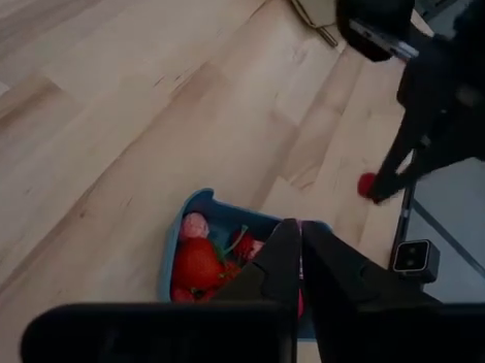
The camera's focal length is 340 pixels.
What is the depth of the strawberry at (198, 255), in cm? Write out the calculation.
Real size ≈ 4.1 cm
Opposite edges: (198, 237), (198, 289)
Size in the image = 289 - 237 = 52 px
Depth = focal length * real size / size in the image = 340 * 4.1 / 52 = 26.8 cm
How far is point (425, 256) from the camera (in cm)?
40.5
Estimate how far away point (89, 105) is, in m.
0.289
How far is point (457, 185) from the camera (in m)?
2.580
